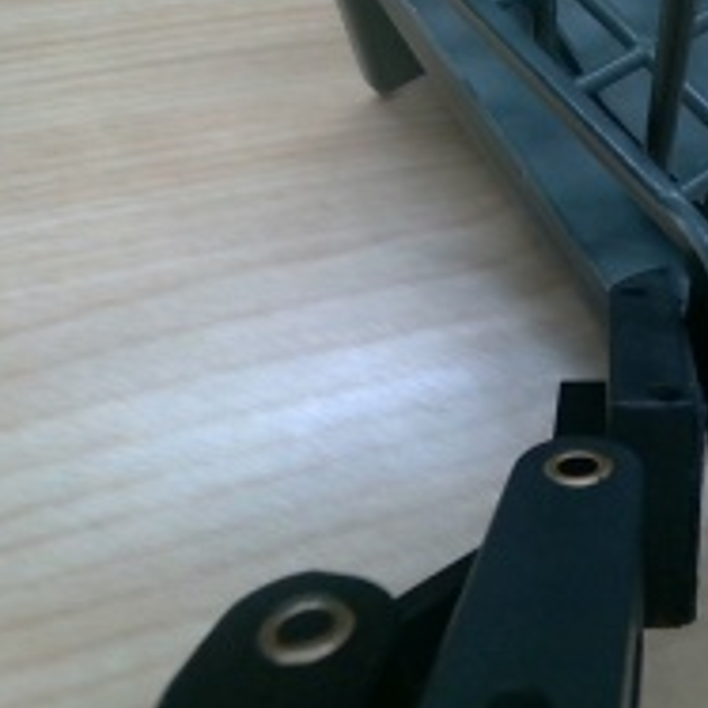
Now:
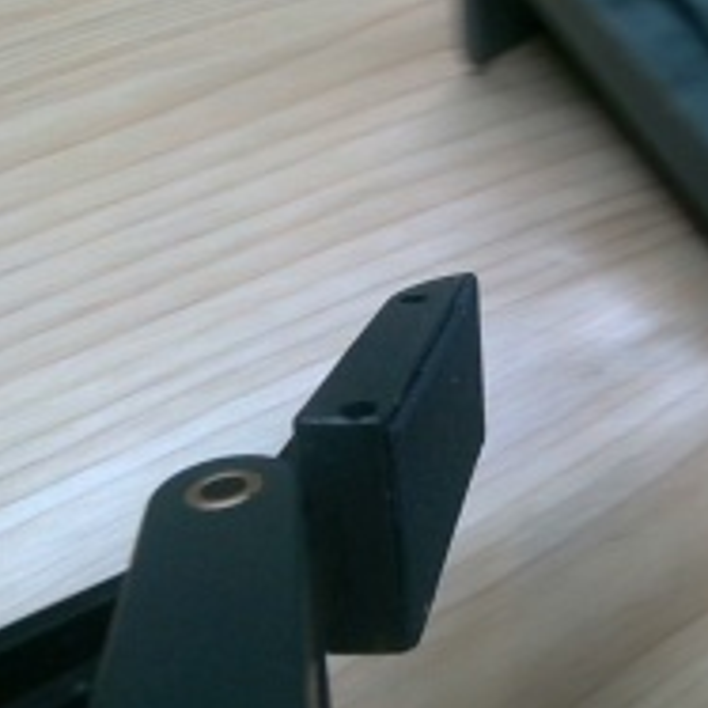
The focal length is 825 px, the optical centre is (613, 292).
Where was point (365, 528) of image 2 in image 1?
on the gripper
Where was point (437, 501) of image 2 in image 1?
on the gripper
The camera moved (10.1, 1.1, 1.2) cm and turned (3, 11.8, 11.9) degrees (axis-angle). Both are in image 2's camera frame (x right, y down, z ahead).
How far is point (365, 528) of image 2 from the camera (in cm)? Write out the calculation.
Same point in image 1: it moves with the camera, so can't triangulate
Depth: about 6.9 cm
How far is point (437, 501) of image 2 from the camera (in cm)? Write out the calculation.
Same point in image 1: it moves with the camera, so can't triangulate
Depth: about 8.0 cm
